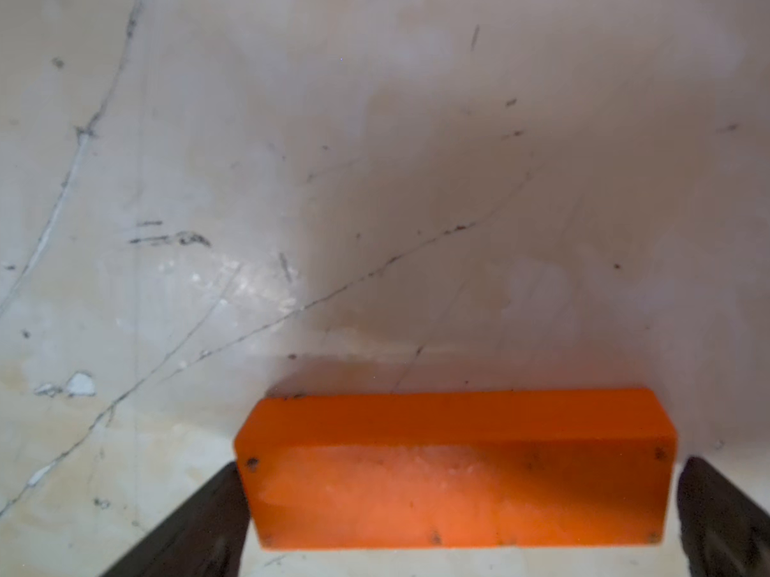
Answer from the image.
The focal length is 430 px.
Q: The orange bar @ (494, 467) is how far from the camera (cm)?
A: Maybe 8.8 centimetres.
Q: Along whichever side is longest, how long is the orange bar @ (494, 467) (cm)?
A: Looks like 8.9 centimetres.
